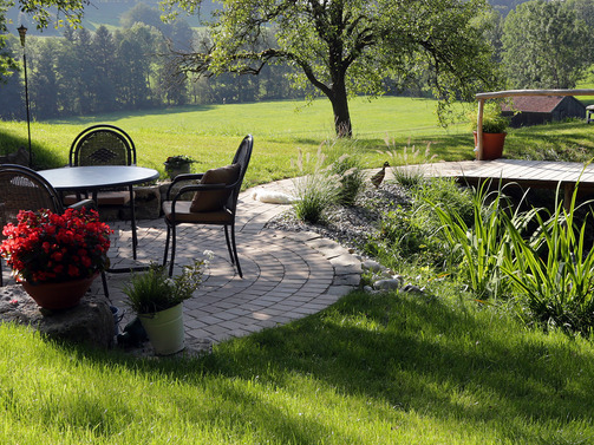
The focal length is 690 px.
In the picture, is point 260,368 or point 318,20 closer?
point 260,368

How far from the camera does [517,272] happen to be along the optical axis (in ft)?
17.8

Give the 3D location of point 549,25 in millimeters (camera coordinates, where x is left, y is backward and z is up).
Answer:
(-20890, -53481, 16319)

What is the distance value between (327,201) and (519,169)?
3.29 meters

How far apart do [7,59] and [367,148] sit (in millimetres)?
13172

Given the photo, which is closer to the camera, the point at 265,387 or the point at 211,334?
the point at 265,387

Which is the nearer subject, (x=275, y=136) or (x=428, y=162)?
(x=428, y=162)

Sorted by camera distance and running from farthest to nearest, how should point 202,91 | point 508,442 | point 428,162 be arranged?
1. point 202,91
2. point 428,162
3. point 508,442

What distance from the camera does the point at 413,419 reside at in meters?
3.42

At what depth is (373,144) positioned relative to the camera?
56.6ft

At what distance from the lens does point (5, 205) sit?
200 inches

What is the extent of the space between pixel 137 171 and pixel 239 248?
3.92ft

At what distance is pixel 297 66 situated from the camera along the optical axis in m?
21.3

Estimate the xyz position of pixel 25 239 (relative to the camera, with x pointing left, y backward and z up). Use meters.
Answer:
(1.48, -4.05, -0.08)

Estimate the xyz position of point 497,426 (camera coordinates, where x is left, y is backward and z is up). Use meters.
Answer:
(-1.01, -3.37, -1.01)

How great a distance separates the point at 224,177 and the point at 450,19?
15.0 m

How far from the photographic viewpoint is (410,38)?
18816 mm

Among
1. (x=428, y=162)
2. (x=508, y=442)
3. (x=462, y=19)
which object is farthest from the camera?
(x=462, y=19)

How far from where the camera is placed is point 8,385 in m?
3.27

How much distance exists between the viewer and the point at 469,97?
63.5 feet

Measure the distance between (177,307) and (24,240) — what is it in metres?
0.92

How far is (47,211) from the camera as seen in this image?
485cm

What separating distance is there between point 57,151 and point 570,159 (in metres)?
10.0
